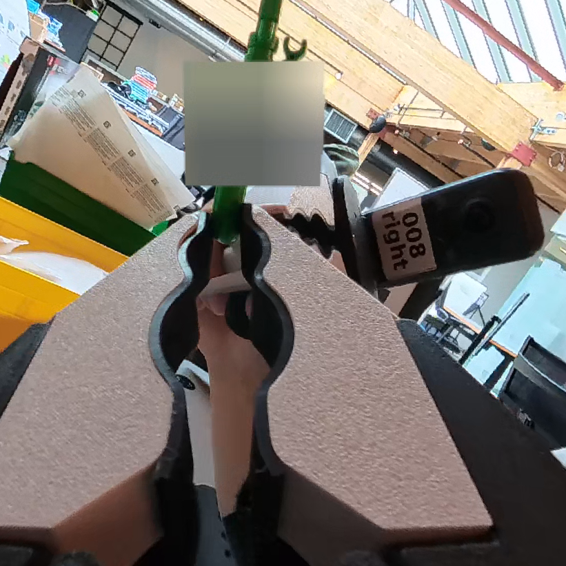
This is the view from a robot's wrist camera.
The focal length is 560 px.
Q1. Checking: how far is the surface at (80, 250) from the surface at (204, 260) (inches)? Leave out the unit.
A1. 26.4

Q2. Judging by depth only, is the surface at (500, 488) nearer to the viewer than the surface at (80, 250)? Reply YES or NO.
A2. YES

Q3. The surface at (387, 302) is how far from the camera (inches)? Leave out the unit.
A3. 30.0

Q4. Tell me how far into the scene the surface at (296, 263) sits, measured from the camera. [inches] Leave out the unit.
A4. 4.4

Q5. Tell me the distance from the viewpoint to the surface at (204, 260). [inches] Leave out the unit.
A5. 5.0

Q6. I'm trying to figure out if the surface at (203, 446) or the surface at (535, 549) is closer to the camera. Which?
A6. surface at (535, 549)

